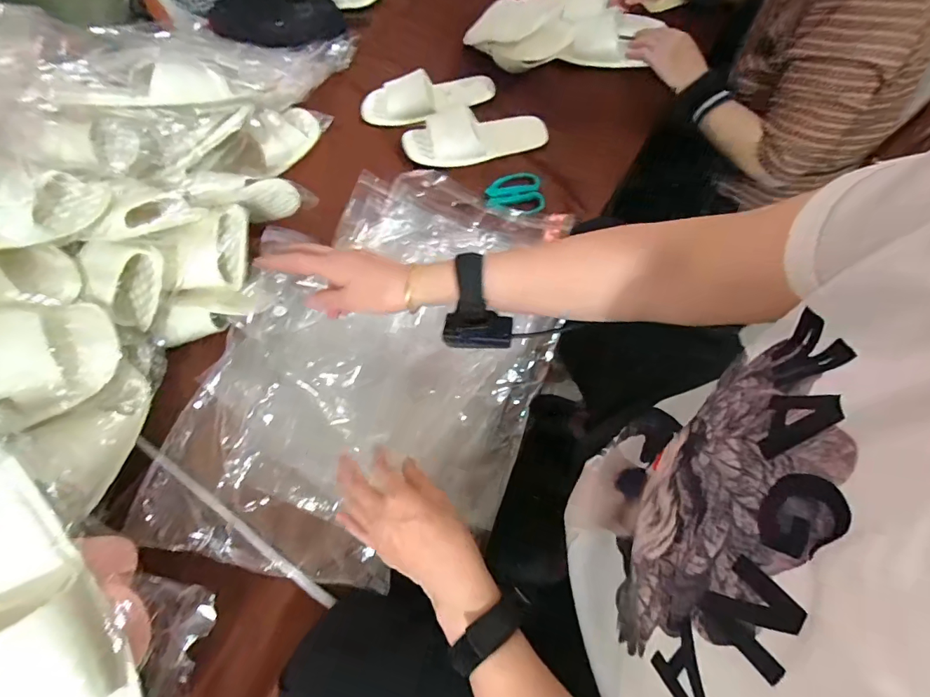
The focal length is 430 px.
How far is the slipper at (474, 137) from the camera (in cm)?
70.6
